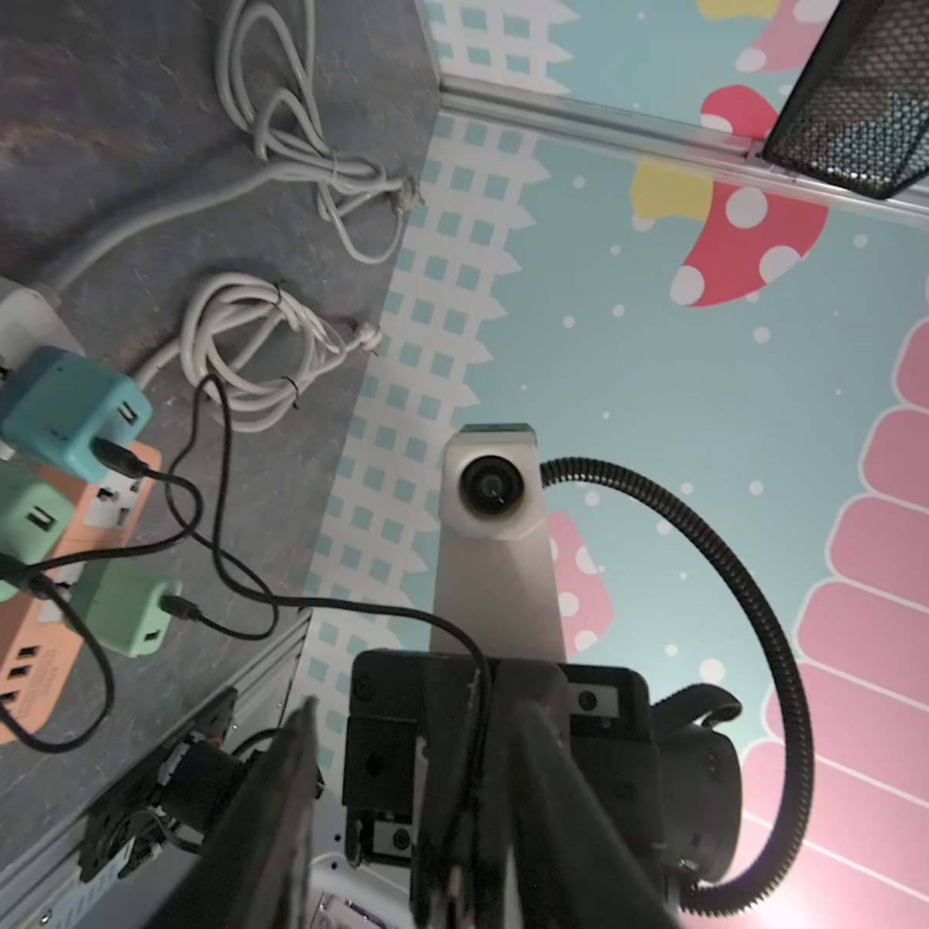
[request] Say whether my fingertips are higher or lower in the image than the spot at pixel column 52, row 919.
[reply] higher
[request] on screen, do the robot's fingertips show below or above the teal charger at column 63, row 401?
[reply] below
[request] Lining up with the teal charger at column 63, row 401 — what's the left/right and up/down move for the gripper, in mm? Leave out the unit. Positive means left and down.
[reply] 136, -12
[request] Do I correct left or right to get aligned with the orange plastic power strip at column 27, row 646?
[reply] left
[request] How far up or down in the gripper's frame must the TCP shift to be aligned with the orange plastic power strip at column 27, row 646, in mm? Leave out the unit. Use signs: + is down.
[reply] 120
